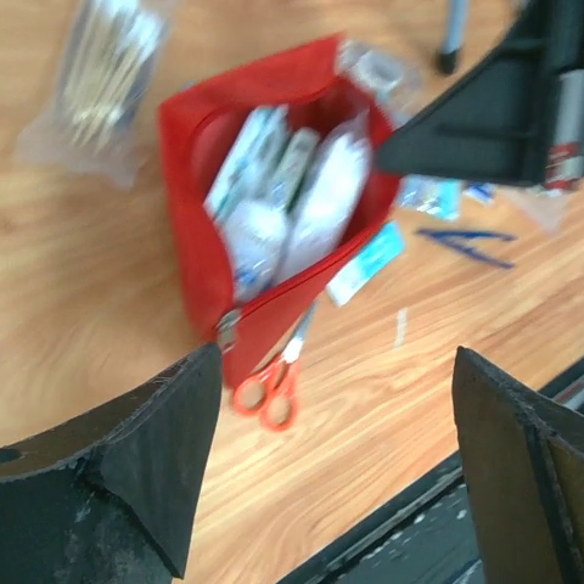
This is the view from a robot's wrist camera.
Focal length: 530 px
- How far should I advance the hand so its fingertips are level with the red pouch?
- ~15.9 centimetres
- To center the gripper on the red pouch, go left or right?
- Left
